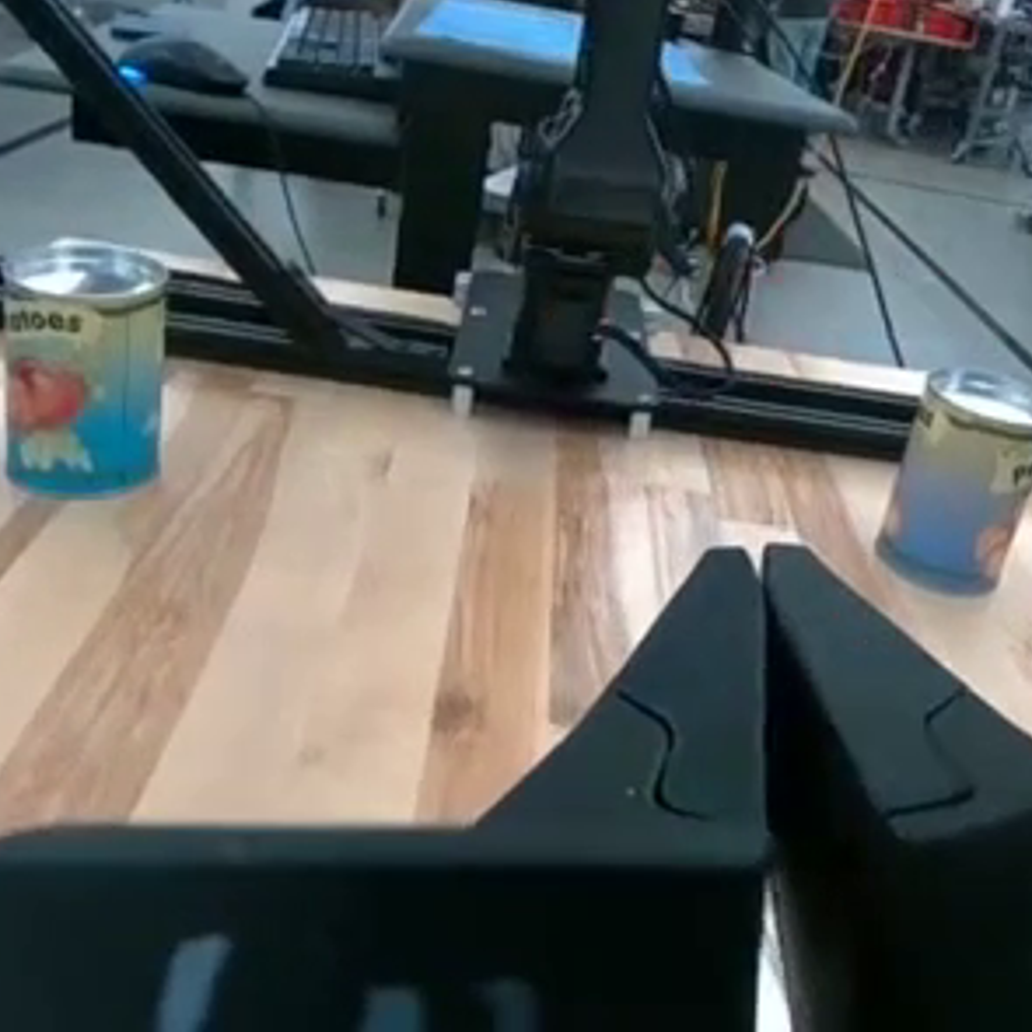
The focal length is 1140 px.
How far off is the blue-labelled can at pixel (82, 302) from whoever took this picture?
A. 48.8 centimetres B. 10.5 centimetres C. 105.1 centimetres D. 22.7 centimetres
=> A. 48.8 centimetres
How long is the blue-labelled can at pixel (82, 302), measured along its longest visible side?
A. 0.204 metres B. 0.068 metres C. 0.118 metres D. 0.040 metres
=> C. 0.118 metres
